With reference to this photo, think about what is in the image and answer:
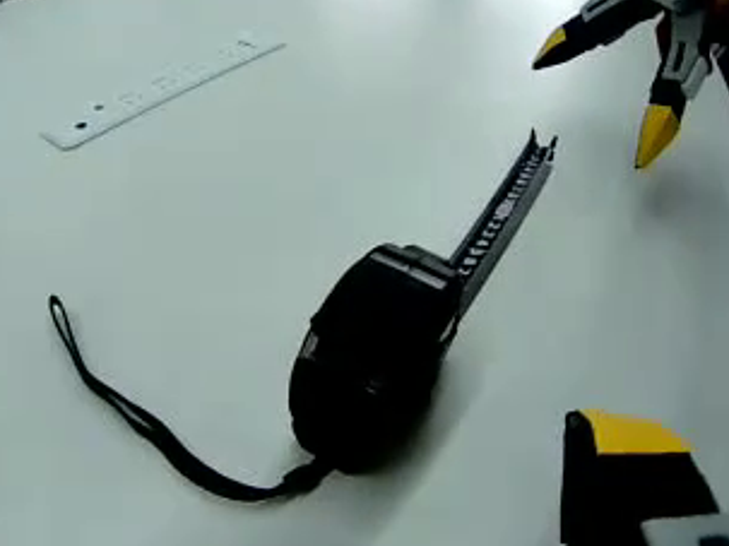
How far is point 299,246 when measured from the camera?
310mm

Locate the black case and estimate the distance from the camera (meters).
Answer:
[366, 352], 0.179 meters

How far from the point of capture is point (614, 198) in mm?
388

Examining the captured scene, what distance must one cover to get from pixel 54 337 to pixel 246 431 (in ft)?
0.388

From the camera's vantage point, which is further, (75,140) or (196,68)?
(196,68)

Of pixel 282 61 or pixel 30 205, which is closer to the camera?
pixel 30 205

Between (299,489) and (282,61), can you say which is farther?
(282,61)

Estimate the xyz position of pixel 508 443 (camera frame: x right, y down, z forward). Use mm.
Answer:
(71, 85, 230)

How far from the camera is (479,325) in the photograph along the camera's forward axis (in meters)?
0.281

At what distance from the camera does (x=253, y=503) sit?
0.197 meters

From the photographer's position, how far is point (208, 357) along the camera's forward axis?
0.246m

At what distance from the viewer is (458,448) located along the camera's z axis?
0.746 ft

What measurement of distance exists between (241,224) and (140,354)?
0.114m

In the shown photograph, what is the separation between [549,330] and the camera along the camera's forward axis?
28.3cm

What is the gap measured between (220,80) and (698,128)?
58.4 cm

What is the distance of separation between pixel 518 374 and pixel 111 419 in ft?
0.673

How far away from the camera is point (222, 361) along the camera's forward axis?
9.66 inches

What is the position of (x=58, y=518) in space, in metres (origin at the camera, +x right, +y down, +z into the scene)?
(-0.124, 0.114, 0.171)
